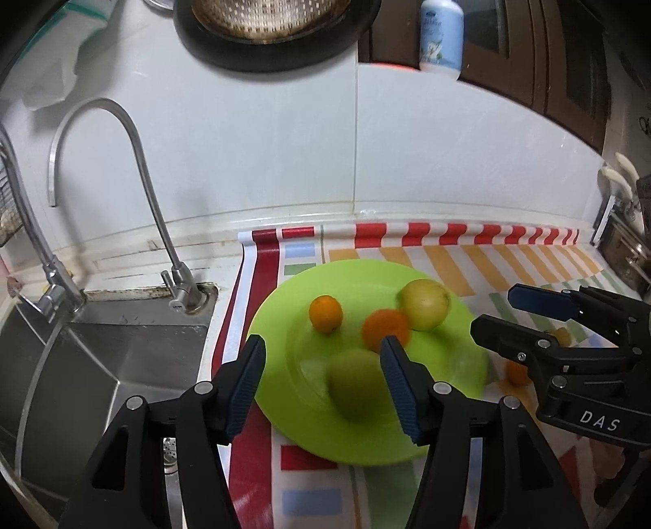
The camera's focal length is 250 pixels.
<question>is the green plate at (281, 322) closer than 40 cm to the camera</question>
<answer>Yes</answer>
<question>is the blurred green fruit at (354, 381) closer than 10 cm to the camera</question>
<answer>No</answer>
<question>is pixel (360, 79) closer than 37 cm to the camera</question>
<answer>Yes</answer>
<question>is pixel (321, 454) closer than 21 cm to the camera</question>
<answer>Yes</answer>
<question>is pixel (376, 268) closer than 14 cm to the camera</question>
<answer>No</answer>
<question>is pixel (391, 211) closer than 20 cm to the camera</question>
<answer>No</answer>
